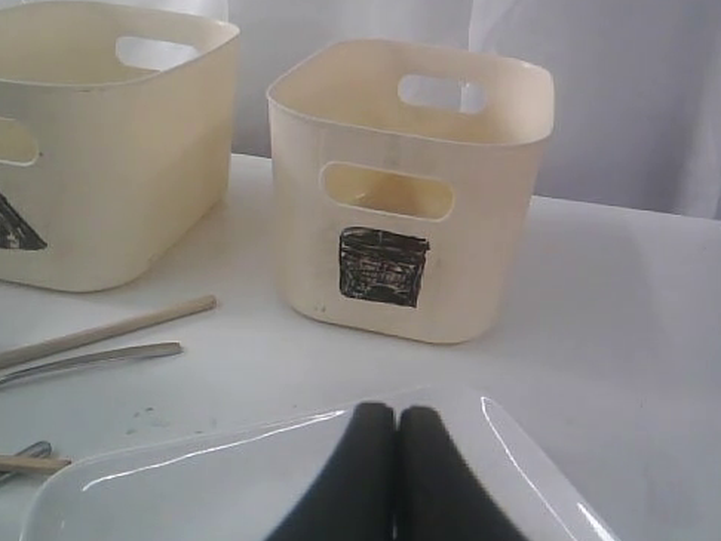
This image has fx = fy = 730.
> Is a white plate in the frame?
Yes.
